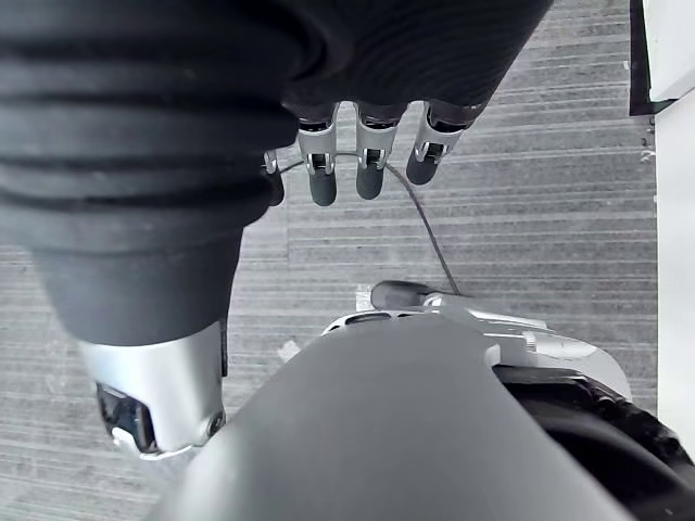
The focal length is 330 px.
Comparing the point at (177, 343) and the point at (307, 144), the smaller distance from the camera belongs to the point at (177, 343).
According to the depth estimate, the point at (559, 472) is 2.1 inches from the camera.
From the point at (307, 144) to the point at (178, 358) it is 3.7 inches.
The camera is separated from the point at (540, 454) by 2.3 inches.
